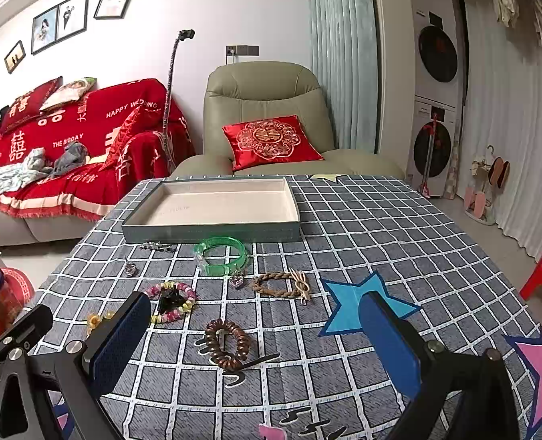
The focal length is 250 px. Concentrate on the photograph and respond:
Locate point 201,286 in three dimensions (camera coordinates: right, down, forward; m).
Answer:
(-0.085, 0.083, 0.288)

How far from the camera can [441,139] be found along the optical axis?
1.645 m

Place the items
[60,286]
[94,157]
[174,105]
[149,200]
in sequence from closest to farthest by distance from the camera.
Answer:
[60,286]
[149,200]
[94,157]
[174,105]

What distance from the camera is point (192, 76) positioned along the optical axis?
5.199 feet

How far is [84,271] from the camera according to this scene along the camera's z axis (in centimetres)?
29.8

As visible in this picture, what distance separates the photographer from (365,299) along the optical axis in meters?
0.099

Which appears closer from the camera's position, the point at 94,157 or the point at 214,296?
the point at 214,296

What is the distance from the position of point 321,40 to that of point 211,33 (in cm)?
83.4

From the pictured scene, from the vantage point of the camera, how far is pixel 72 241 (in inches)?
49.28

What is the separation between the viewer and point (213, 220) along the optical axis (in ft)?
1.412

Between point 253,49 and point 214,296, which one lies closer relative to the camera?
point 214,296

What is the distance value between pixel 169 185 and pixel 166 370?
0.438 meters

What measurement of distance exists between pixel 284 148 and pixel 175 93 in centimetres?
113.1

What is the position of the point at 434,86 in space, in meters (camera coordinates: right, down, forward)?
(1.338, -1.068, 1.437)

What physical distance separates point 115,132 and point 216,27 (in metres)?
1.112

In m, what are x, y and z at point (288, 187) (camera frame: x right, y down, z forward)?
(0.036, -0.066, 0.500)

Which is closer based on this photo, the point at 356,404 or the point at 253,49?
the point at 356,404

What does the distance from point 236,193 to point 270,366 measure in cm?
39.8

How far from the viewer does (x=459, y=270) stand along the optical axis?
301mm

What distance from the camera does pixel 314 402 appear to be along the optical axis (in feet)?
0.534

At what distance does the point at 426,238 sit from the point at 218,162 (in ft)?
2.899

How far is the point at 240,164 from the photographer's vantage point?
107.3cm

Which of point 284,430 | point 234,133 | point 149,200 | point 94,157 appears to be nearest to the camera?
point 284,430
